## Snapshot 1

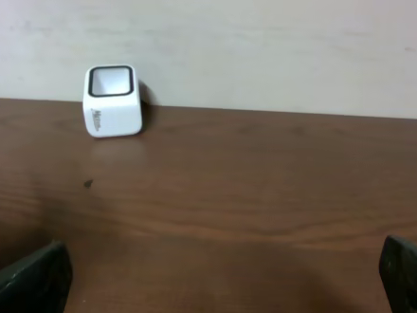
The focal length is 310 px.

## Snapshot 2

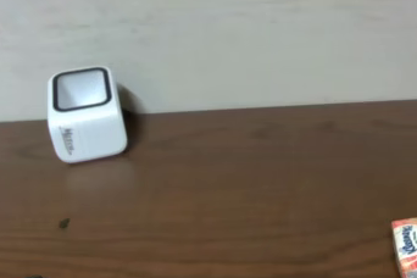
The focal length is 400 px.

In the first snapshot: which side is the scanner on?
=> left
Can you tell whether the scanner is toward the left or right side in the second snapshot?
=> left
